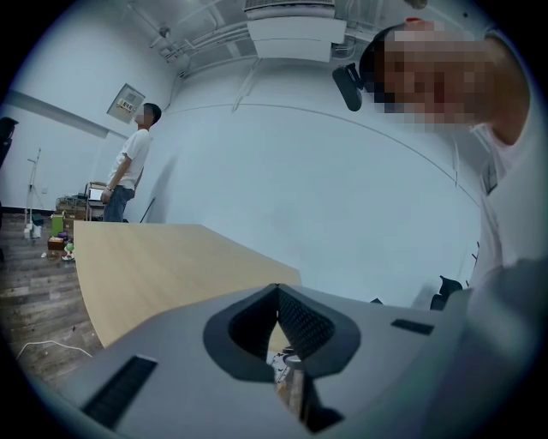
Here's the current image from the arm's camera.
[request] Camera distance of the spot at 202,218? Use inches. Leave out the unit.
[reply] 47
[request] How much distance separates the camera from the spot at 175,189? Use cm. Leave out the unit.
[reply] 128
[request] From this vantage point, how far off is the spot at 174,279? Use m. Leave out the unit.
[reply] 0.38
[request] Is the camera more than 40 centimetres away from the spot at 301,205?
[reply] yep
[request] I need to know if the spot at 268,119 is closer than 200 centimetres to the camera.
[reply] yep
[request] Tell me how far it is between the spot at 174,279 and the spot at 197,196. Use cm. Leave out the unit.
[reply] 104
